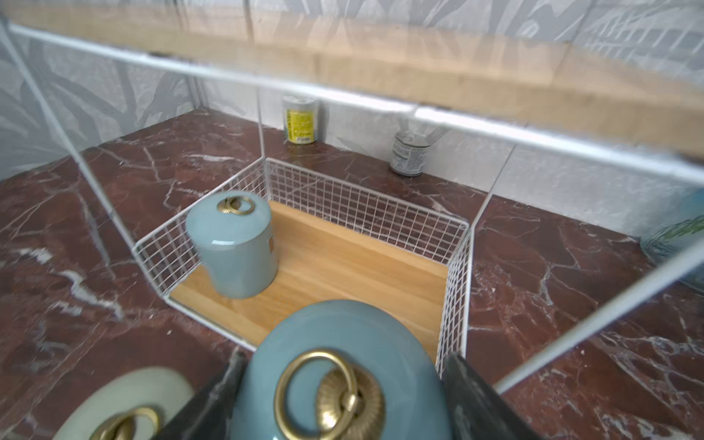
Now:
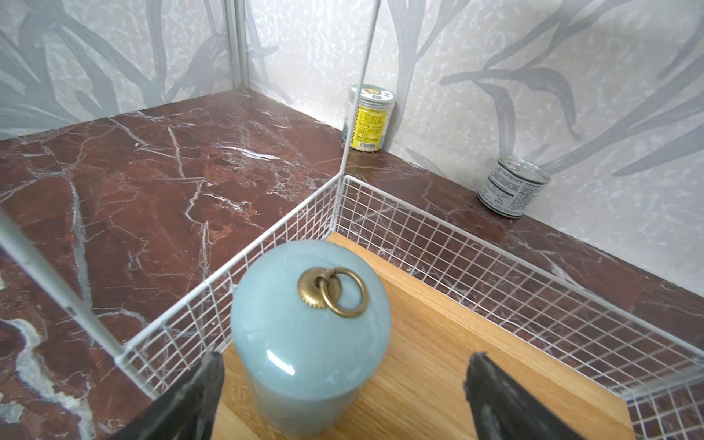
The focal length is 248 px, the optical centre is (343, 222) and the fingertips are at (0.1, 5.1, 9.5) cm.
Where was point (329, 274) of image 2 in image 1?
[232, 198]
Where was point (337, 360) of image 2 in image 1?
[237, 232]
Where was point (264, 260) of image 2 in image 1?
[201, 202]
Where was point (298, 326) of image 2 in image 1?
[218, 221]
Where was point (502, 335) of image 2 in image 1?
[382, 245]
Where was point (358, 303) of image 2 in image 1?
[249, 208]
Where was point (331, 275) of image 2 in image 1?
[233, 199]
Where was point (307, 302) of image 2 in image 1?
[222, 212]
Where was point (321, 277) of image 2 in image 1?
[227, 200]
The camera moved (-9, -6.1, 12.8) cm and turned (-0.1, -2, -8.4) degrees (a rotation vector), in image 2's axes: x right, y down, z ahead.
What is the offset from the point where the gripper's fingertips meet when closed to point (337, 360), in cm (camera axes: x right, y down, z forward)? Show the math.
Match in image 1: (237, 232)
Lens distortion: small
Corrected for the turn = (237, 232) rotated by (0.1, 2, 8.4) degrees = (247, 217)
Parallax in y = 217 - 360 = -143 px
Pixels from centre = 217 - 222 = -5 px
Depth = (focal length * move down - pixels from centre * move ahead) / parallax = (248 * (-6.1) - (-5) * 12.8) / (-143) = (-1512.8 - (-64)) / (-143) = -1448.8 / (-143) = 10.1 cm
Right of the camera: about -0.3 cm
Down from the camera: about 5.3 cm
From the fingertips = (right, down, depth) - fingertips = (-0.3, 5.3, 10.1) - (0.1, 5.1, 9.5) = (-0.4, 0.2, 0.6) cm
Would the fingertips close on that exact spot? yes
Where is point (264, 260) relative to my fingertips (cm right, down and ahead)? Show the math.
Match in image 1: (201, 202)
Lens distortion: small
Corrected for the turn = (201, 202) rotated by (0.1, 2, 8.4) degrees = (217, 182)
Parallax in y = 182 - 260 = -78 px
Pixels from centre = 182 - 222 = -40 px
Depth = (focal length * move down - pixels from centre * move ahead) / parallax = (248 * (-6.1) - (-40) * 12.8) / (-78) = (-1512.8 - (-512)) / (-78) = -1000.8 / (-78) = 12.8 cm
Right of the camera: about -4.1 cm
Down from the camera: about 1.8 cm
From the fingertips = (right, down, depth) - fingertips = (-4.1, 1.8, 12.8) - (0.1, 5.1, 9.5) = (-4.2, -3.3, 3.3) cm
Would the fingertips close on that exact spot? no
